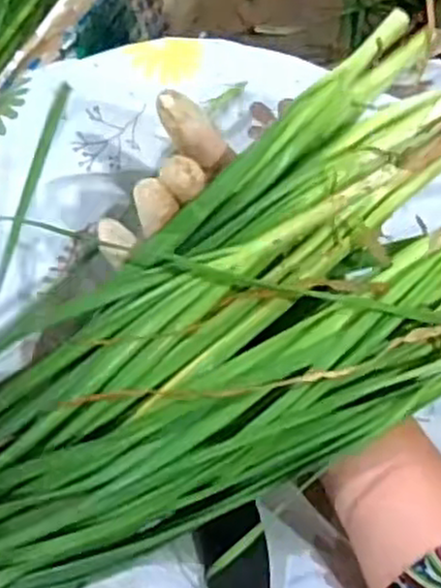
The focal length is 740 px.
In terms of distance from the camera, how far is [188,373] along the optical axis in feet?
1.077

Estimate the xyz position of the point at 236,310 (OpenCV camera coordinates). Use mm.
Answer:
(6, 8, 327)

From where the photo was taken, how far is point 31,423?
33.9 centimetres

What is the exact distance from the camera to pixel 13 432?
0.340 meters

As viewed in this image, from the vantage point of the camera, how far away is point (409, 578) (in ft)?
1.064

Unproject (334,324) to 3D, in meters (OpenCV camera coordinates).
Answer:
(0.047, 0.013, 0.321)

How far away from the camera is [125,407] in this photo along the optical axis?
0.330 metres

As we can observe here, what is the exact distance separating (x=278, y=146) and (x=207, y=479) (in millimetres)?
153

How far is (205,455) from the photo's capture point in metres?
0.319

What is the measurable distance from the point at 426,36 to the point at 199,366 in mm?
190

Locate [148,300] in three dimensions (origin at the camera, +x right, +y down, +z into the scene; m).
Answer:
(-0.034, 0.003, 0.330)

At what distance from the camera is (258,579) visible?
13.41 inches

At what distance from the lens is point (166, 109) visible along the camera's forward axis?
13.04 inches

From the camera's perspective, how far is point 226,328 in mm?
327

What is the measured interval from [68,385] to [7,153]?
153 mm
